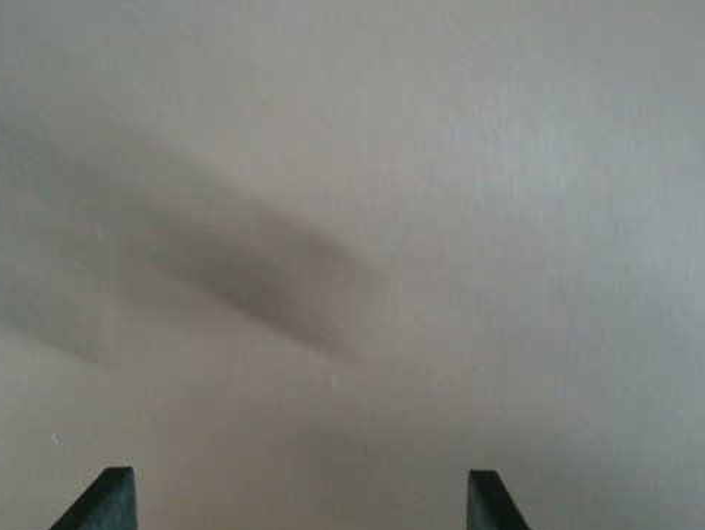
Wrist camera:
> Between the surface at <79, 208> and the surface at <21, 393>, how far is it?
About 0.080 meters
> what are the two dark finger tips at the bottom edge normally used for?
they're normally used for gripping and holding things.
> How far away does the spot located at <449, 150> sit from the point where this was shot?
About 0.196 meters
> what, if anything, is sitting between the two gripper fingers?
there's no object between them, just the plain greyish surface.
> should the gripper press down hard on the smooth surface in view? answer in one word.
no
